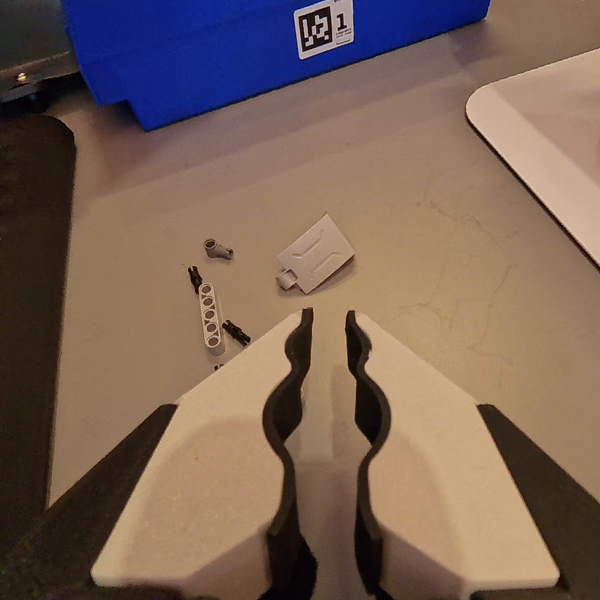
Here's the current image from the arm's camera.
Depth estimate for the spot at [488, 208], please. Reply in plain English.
The spot at [488, 208] sits 25.8 centimeters from the camera.
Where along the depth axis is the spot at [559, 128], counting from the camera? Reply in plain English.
From where the picture was taken, the spot at [559, 128] is about 28.3 centimeters away.
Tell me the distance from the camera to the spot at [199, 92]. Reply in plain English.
The spot at [199, 92] sits 33.1 centimeters from the camera.
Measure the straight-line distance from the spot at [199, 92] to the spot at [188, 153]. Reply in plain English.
As the crow flies, the spot at [199, 92] to the spot at [188, 153] is 4.2 centimeters.
